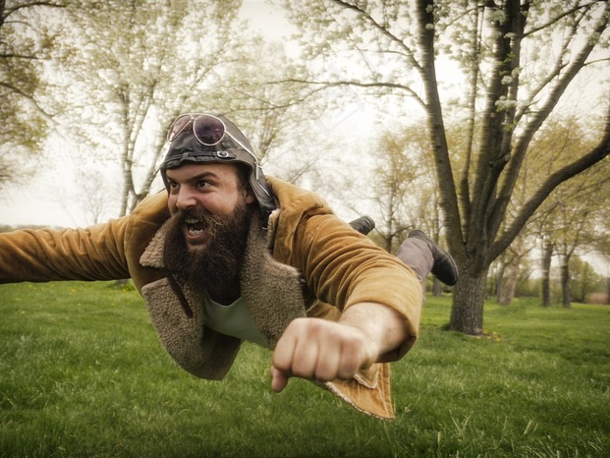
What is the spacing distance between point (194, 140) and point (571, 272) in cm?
6735

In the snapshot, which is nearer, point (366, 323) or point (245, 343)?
point (366, 323)

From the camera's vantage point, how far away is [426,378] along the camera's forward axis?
5419mm

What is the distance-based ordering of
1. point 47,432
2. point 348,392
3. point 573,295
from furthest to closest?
point 573,295, point 47,432, point 348,392

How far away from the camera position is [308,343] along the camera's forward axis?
1045 mm

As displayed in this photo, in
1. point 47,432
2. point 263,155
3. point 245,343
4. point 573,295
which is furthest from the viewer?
point 573,295

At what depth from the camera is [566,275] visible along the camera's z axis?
32437 millimetres

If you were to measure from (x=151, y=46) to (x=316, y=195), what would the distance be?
16203mm

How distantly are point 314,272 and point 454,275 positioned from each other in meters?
3.07

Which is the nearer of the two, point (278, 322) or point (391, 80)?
point (278, 322)

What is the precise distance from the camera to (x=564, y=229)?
28314 mm

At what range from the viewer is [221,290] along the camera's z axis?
2.96 metres

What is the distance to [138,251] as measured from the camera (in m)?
2.97

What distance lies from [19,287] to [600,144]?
16.7 meters

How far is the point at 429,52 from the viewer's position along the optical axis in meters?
8.76

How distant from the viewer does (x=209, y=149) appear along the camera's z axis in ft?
9.58

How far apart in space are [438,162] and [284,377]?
28.1ft

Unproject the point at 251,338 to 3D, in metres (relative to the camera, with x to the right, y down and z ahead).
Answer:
(-0.41, 0.85, 3.26)

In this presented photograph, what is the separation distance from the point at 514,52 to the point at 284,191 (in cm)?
788

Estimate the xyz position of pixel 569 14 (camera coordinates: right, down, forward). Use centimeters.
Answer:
(539, -438, 865)

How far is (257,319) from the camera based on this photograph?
2766 mm

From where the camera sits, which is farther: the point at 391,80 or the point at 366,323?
the point at 391,80

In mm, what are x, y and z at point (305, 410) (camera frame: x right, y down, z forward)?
(8, 1801, 4184)
